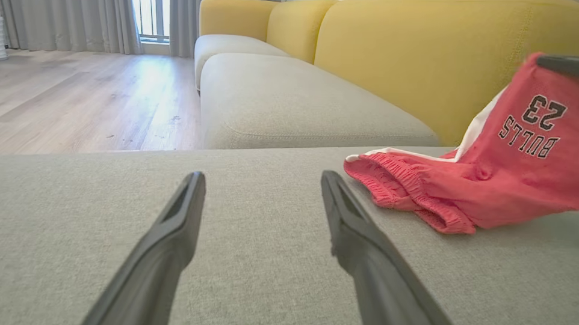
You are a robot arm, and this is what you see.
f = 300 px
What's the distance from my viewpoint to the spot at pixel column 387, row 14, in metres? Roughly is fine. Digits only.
1.06

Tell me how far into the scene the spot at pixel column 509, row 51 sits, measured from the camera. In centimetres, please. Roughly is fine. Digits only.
67

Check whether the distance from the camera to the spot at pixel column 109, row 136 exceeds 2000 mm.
No

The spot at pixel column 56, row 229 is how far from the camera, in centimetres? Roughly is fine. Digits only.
23

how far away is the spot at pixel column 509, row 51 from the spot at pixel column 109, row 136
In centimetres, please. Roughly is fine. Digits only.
141

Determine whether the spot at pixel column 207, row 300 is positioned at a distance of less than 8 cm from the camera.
No

